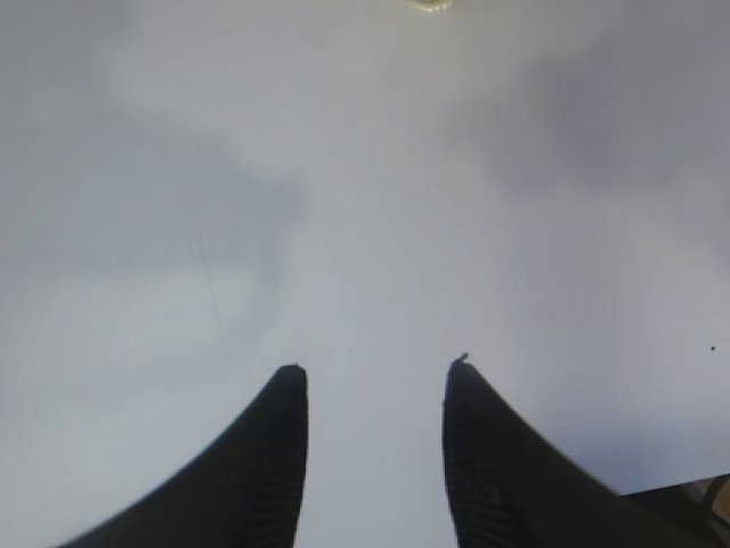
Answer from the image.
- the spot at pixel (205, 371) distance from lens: 28.2 cm
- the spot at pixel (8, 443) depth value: 27.6 cm
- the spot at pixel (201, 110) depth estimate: 27.7 cm
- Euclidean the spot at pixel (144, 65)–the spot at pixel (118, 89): 1.7 cm
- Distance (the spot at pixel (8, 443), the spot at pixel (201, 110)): 18.8 cm
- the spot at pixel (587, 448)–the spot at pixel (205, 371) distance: 20.4 cm
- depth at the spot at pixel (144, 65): 27.4 cm
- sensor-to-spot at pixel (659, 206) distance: 29.8 cm
